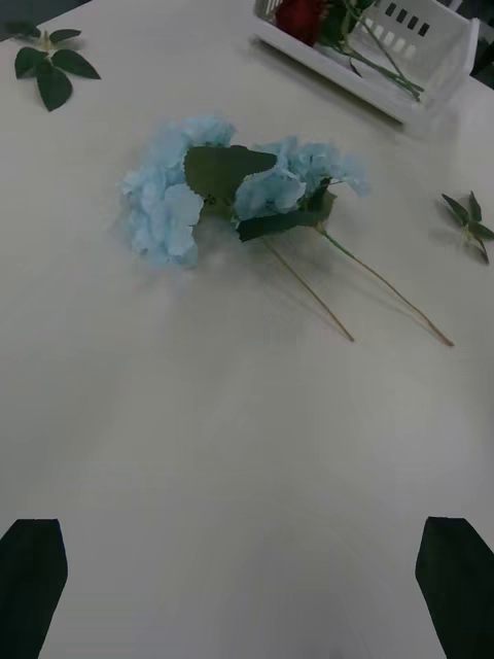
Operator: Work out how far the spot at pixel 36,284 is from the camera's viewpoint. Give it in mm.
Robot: 349
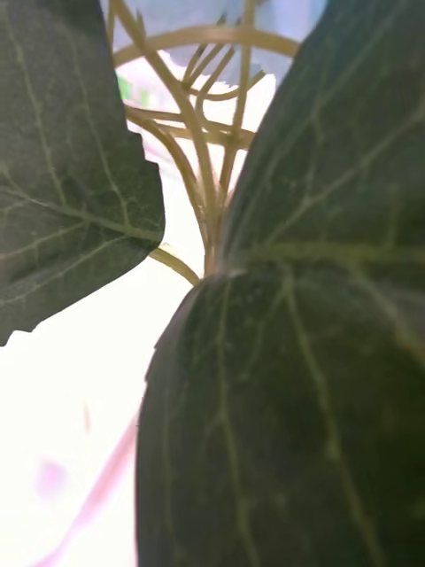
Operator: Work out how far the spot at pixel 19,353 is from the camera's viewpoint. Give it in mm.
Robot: 298
